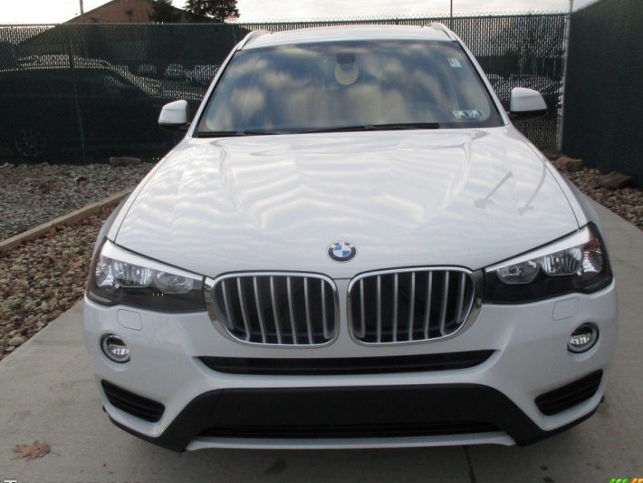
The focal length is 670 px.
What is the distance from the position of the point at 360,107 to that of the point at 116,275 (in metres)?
1.84

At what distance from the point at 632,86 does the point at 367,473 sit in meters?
6.62

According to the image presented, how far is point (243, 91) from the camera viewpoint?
3915 mm

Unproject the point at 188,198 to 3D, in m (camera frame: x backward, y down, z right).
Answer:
(-2.69, -0.17, -0.53)

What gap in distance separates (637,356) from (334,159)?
200cm

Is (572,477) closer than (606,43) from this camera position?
Yes

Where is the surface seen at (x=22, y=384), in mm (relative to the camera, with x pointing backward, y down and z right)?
(-3580, 758, -1585)

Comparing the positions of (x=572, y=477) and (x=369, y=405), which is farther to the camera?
(x=572, y=477)

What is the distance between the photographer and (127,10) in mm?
56957

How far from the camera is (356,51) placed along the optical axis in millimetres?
4052

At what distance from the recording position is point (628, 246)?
5678 mm

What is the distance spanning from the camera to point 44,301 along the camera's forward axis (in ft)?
16.3

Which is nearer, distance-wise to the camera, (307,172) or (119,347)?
(119,347)

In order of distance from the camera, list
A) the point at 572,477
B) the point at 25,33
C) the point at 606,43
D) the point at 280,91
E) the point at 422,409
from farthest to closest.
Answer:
the point at 25,33, the point at 606,43, the point at 280,91, the point at 572,477, the point at 422,409

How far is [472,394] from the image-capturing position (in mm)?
2133

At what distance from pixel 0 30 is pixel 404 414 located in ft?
35.9

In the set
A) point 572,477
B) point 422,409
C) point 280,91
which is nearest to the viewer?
point 422,409

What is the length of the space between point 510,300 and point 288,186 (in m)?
1.00

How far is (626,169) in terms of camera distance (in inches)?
317

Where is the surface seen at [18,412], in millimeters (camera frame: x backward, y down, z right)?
(-3294, 835, -1476)

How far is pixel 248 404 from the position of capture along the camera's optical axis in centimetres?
217

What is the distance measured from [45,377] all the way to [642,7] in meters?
7.29

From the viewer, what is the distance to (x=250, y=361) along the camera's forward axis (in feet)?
7.29
